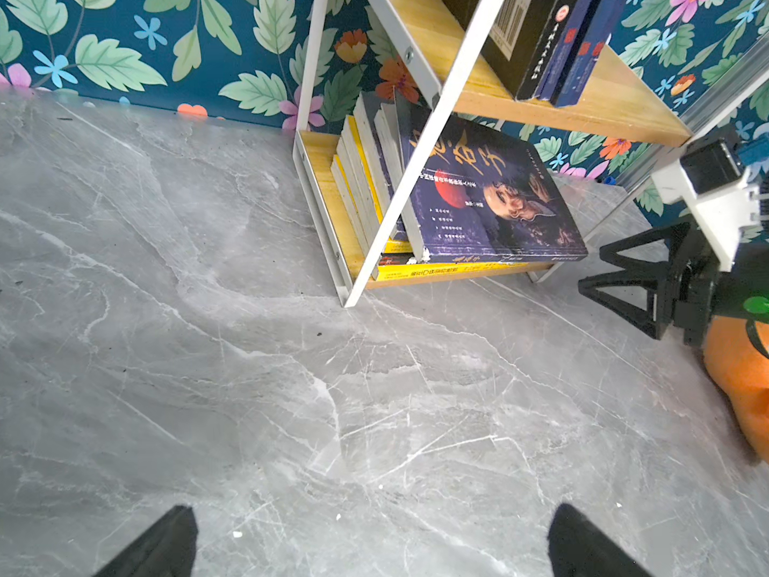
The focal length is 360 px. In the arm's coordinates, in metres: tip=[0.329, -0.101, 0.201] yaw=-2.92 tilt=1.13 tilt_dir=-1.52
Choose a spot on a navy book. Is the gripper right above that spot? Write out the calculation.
Navy book: pixel (487, 209)
Going straight down, the gripper lands at: (274, 574)
Offset right in the picture ≈ 0.142 m
Offset up in the picture ≈ 0.266 m
Picture right, in the arm's axes = (cos(yaw), sin(yaw)) = (cos(-2.92), sin(-2.92)) = (-0.976, -0.220)
Picture up, in the arm's axes = (-sin(yaw), cos(yaw)) = (0.220, -0.976)
Move = offset right * picture right + offset up * picture up = 0.142 * (-0.976, -0.220) + 0.266 * (0.220, -0.976) = (-0.080, -0.291) m
New position = tip + move = (0.329, -0.101) + (-0.080, -0.291) = (0.249, -0.392) m
Length of the move = sqrt((-0.080)^2 + (-0.291)^2) = 0.302 m
Lined up (within 0.02 m)? 0.302 >= 0.02, so no
